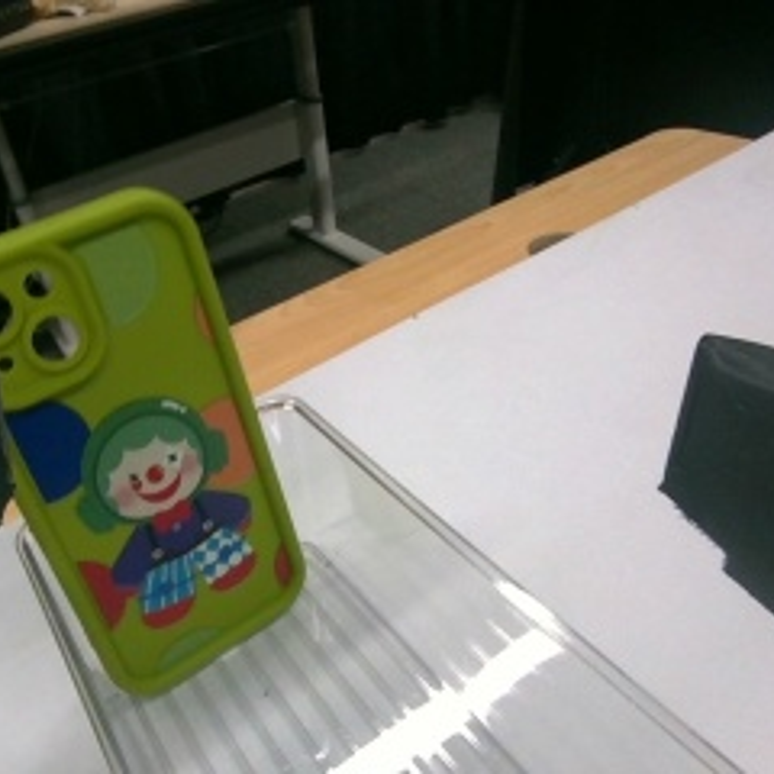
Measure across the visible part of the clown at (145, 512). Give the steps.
Real size ≈ 5.2 cm
Edge pixels: (85, 516), (246, 508)
Size in the image = √((246 - 85)² + (516 - 508)²) = 161 px
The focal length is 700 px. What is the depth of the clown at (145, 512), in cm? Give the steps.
Depth = focal length × real size / size in the image = 700 × 5.2 / 161 = 22.6 cm
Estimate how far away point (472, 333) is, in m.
0.385
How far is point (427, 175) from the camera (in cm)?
218.9
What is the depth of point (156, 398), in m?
0.205
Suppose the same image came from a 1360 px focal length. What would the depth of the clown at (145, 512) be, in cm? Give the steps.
Depth = focal length × real size / size in the image = 1360 × 5.2 / 161 = 43.9 cm
